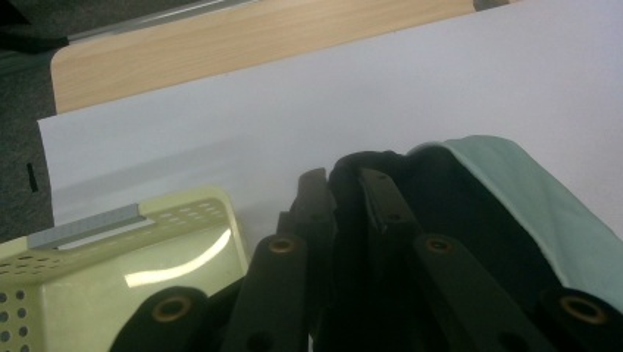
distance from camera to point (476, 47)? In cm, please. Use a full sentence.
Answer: The z-distance from the camera to point (476, 47) is 37.1 centimeters.
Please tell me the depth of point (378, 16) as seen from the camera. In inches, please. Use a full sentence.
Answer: Along the camera's viewing axis, point (378, 16) is 15.7 inches out.
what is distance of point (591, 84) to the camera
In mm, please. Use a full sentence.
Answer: The camera is separated from point (591, 84) by 366 millimeters.
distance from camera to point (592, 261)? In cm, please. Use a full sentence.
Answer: Along the camera's viewing axis, point (592, 261) is 26.1 centimeters out.
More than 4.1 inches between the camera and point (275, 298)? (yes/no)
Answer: No
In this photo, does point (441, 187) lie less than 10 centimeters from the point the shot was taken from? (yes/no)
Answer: No
